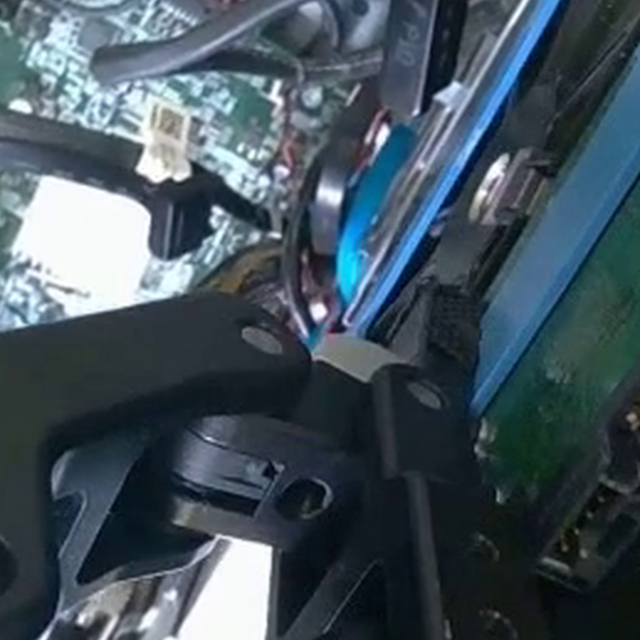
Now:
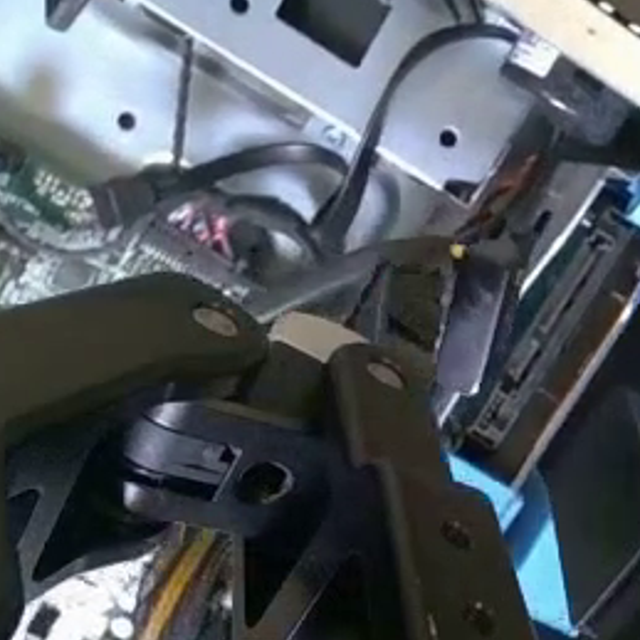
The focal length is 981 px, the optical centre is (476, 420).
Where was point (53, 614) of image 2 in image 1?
hidden
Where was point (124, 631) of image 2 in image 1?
hidden
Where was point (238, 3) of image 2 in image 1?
out of view
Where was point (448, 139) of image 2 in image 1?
out of view
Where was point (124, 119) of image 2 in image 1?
out of view
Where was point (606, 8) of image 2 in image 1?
out of view
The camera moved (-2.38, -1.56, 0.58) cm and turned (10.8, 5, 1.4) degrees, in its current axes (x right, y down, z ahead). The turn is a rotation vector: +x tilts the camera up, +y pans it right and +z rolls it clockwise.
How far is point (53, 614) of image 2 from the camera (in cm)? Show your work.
Same point in image 1: hidden, so can't triangulate
Depth ~ 36.2 cm
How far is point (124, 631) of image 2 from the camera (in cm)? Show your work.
Same point in image 1: hidden, so can't triangulate
Depth ~ 36.5 cm
